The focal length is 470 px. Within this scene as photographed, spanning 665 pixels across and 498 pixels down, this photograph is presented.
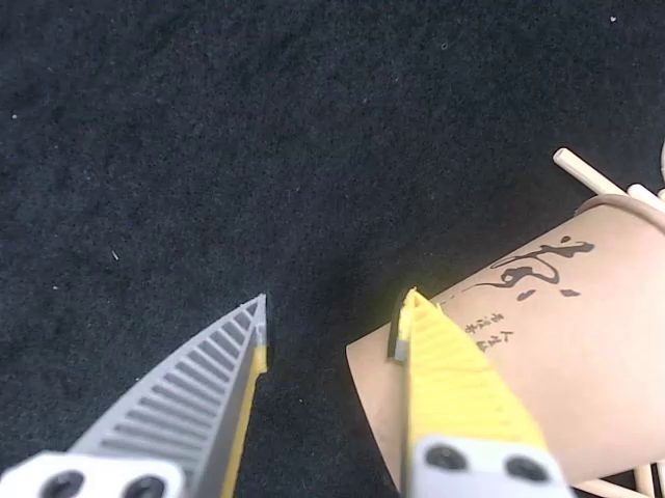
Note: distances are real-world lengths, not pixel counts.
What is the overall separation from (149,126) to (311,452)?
0.125m

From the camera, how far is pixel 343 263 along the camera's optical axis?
164 mm

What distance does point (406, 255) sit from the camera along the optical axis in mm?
166

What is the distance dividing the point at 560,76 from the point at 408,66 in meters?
0.054

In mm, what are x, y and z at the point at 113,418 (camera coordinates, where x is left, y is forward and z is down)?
(37, 84, 31)

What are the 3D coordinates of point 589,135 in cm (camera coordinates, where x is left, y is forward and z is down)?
(-9.5, 16.8, -3.8)

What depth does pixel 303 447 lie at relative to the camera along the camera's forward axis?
16.5cm

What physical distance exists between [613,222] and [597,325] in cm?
2.6

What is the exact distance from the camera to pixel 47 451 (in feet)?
0.523

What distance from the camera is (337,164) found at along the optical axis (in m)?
0.163

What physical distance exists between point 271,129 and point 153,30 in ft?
0.164

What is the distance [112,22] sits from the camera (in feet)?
0.511

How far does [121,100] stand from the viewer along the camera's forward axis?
156 millimetres

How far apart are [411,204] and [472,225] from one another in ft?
0.075

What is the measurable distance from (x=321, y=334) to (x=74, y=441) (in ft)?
0.298

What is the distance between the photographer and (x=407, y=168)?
165 millimetres

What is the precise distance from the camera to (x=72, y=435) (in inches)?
6.30

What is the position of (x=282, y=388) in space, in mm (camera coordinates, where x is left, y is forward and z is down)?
(14, 164, 51)
